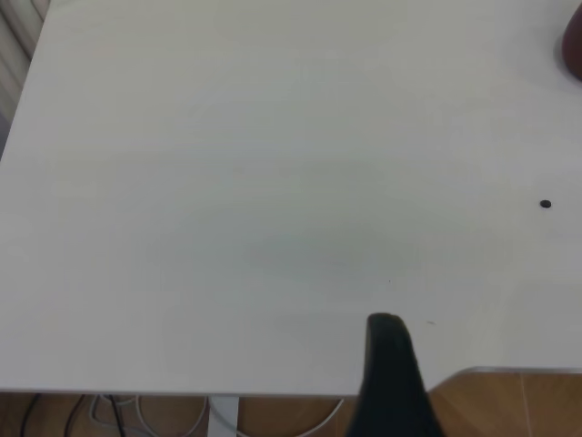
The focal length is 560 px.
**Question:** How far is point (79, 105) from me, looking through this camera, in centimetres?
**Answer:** 59.0

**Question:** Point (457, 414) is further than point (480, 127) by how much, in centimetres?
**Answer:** 68.7

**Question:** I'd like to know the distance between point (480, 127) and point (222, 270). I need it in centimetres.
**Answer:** 29.0

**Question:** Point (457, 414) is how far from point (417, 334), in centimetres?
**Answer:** 88.2

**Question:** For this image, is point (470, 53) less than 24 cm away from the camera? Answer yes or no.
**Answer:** No.

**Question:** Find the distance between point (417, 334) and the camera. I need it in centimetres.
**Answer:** 46.5

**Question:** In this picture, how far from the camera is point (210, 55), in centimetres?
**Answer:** 61.5

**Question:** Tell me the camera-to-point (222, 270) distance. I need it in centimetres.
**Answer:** 49.8

